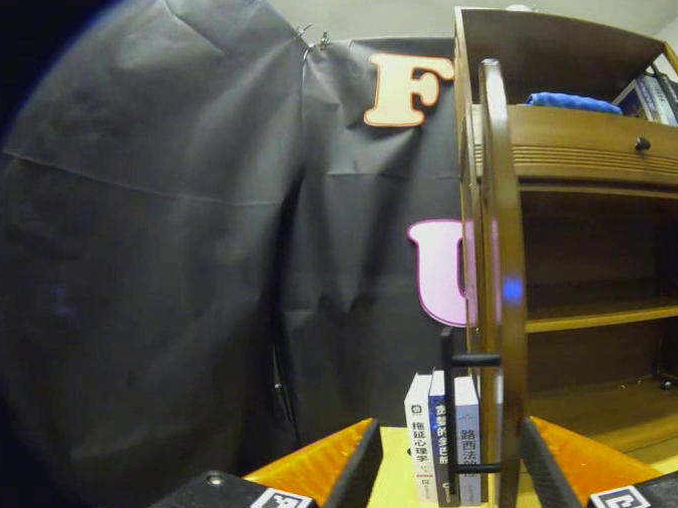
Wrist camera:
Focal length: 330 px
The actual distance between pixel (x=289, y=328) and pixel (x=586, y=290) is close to 689 millimetres.
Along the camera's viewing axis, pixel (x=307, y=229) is 724 millimetres out.
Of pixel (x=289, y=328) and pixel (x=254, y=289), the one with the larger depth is pixel (x=289, y=328).
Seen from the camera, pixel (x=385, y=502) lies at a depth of 400 millimetres.
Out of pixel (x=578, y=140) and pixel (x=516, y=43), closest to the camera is pixel (x=578, y=140).
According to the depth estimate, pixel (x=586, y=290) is 575 millimetres from the camera.
